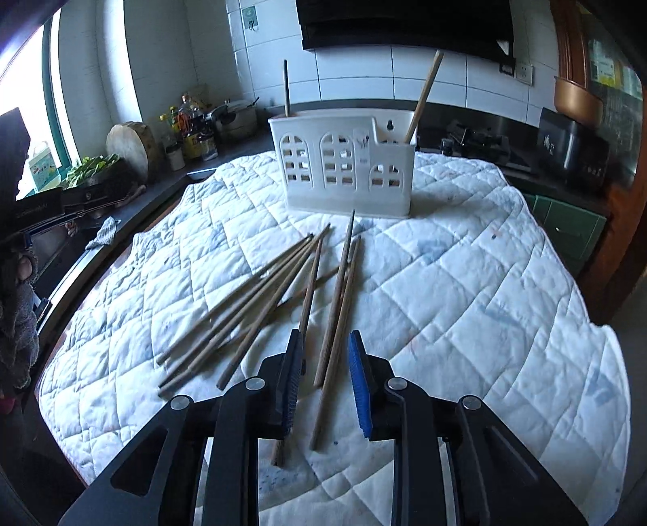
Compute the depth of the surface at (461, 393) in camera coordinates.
Around 156 mm.
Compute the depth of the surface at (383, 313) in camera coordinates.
Around 222 mm.
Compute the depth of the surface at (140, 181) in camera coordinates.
Around 730 mm.
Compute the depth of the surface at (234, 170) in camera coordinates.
Around 574 mm.
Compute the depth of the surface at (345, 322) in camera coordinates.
Around 218 mm.
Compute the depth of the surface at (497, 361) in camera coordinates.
Around 167 mm.
